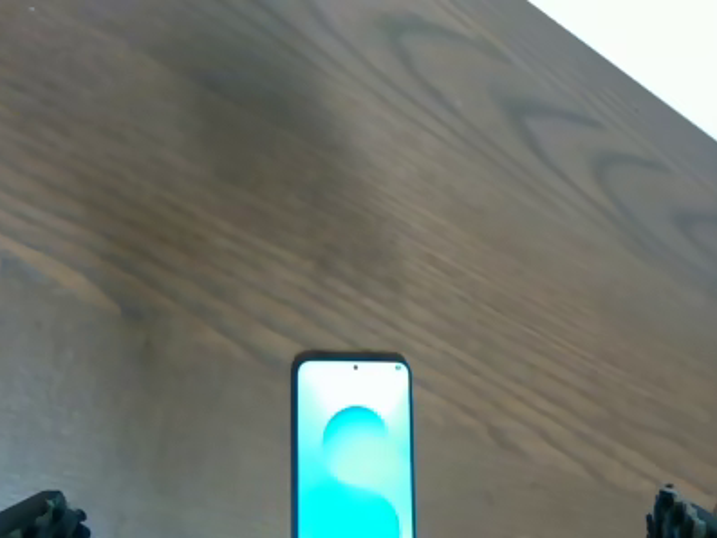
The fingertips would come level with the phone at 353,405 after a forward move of 218 mm.
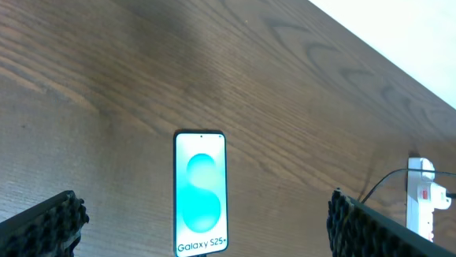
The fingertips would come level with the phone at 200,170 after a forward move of 204 mm.
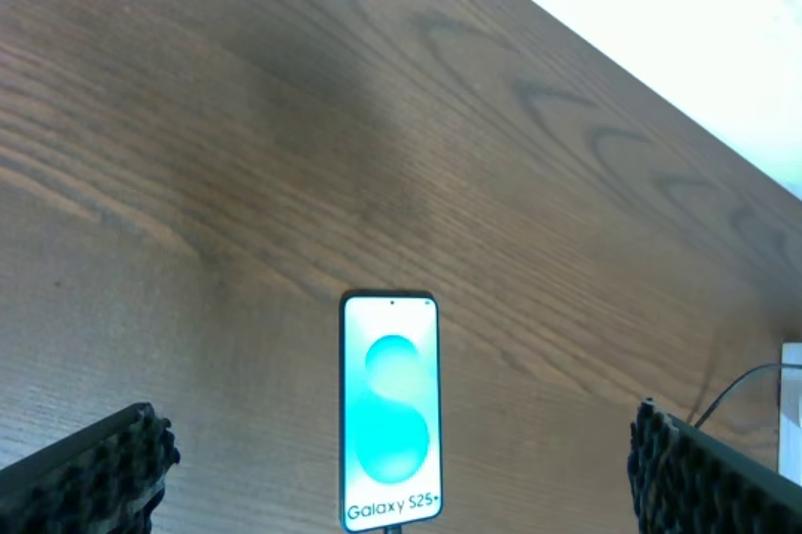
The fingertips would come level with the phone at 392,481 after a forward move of 161 mm.
